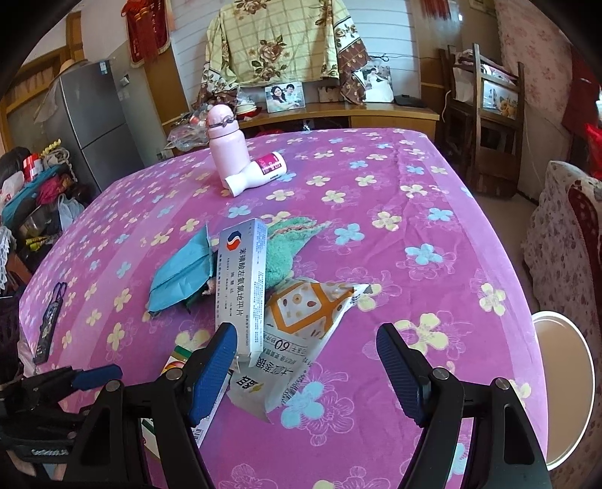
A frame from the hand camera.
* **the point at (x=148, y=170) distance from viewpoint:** 763 mm
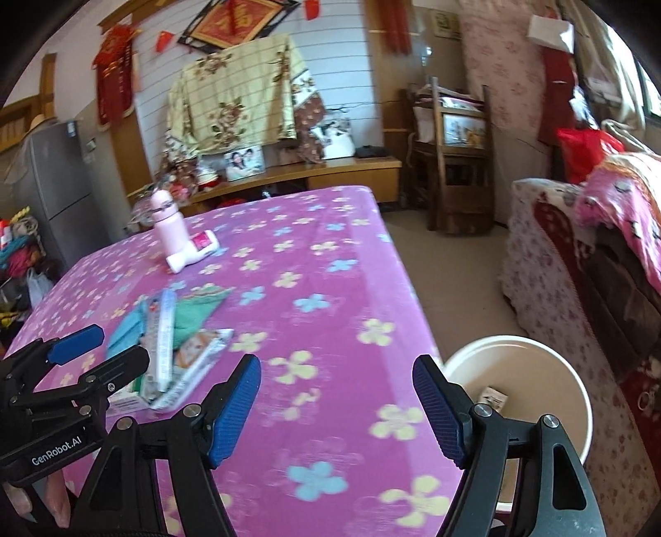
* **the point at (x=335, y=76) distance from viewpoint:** 1214 mm
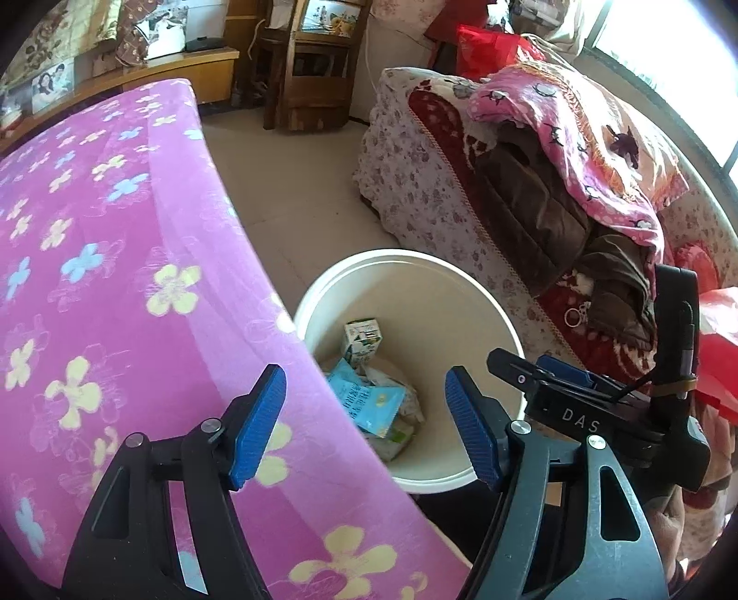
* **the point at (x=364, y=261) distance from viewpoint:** 312 mm
